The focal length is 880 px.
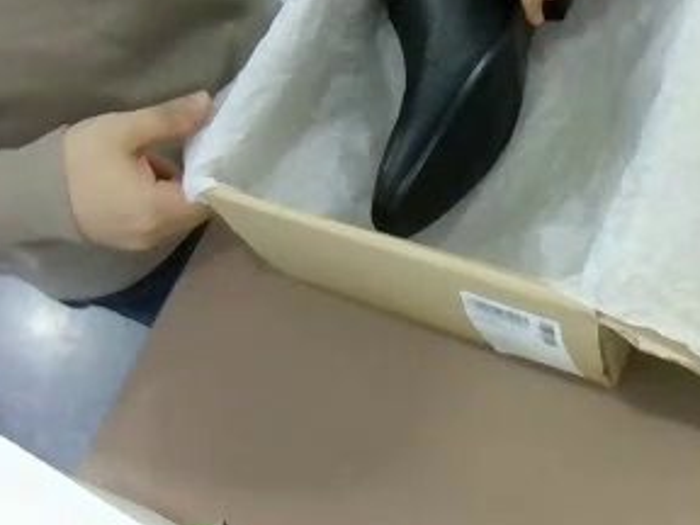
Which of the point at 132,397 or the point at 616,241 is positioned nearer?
the point at 616,241

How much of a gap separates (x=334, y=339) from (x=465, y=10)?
0.202 m

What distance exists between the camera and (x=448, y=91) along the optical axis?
447 millimetres

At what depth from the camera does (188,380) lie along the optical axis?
1.770 ft

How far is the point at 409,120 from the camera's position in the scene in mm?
452

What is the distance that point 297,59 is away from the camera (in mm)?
480

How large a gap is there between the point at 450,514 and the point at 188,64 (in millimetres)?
393

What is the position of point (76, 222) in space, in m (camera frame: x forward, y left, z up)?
(0.465, 0.149, 0.021)

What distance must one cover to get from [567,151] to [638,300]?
7.35 inches

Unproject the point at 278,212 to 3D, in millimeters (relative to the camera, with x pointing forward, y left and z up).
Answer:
(424, 35, 24)

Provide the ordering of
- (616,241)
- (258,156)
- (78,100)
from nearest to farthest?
1. (616,241)
2. (258,156)
3. (78,100)

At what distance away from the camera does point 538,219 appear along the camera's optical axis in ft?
1.654

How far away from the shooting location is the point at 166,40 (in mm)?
627

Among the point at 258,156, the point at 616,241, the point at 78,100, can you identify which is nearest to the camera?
the point at 616,241

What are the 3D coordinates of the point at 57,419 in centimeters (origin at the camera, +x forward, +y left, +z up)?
(169.1, 58.9, -31.6)

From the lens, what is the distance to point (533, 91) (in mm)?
538

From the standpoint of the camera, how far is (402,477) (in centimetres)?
47.2

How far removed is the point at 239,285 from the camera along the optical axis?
1.814ft

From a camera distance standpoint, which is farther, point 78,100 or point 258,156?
point 78,100

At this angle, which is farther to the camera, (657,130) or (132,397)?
(132,397)

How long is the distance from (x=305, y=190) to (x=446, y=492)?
0.185 metres

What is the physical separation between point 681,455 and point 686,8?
0.740ft

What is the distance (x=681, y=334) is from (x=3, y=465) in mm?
311
